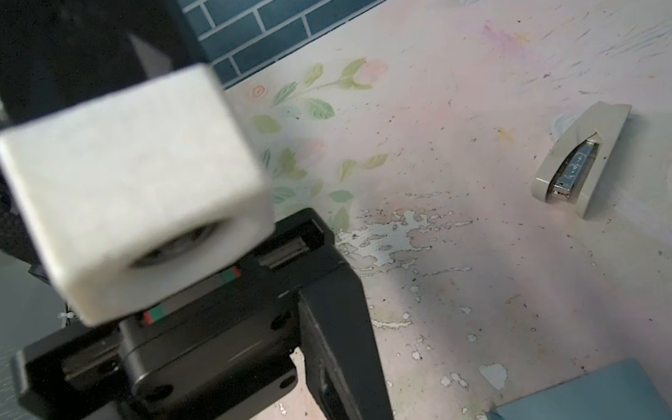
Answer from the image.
What's the z-distance of pixel (364, 325) from the camera?
Around 4.6 in.
Camera distance of pixel (404, 332)?
I'd estimate 14.2 in.
Say whether pixel (345, 414) is located less than 3 in from the camera that shot this. Write 1 for yes and 0 for no.
0
How much is the distance from pixel (526, 194) to pixel (568, 146)?
That's roughly 2.0 in.
